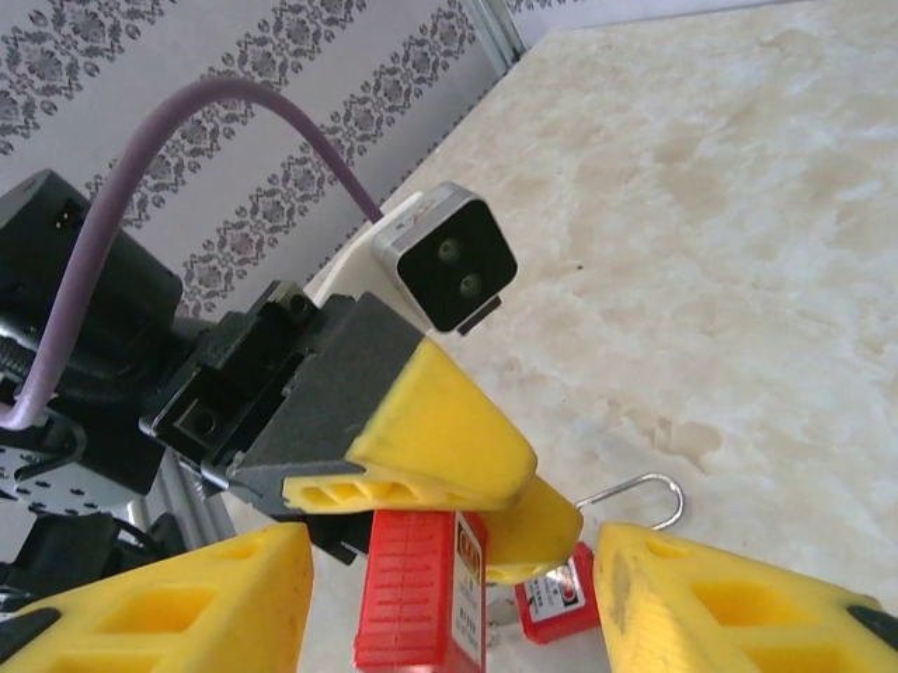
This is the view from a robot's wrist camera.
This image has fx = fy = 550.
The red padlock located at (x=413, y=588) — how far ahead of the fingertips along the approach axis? 0.015 meters.
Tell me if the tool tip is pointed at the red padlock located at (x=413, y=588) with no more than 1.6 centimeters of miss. No.
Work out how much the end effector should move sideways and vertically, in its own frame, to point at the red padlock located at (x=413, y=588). Left: 0.008 meters and down: 0.027 meters.
